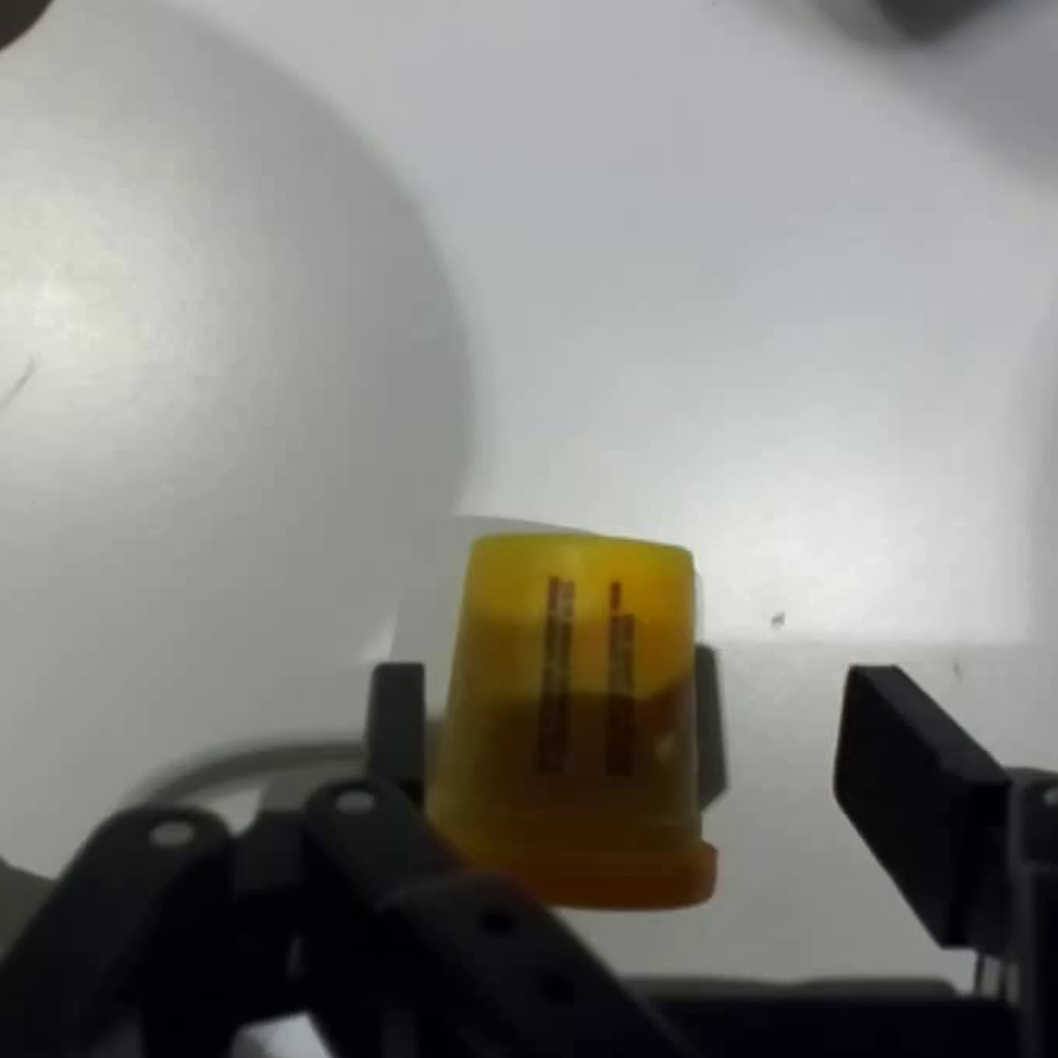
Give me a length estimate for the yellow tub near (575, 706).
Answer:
0.06 metres.
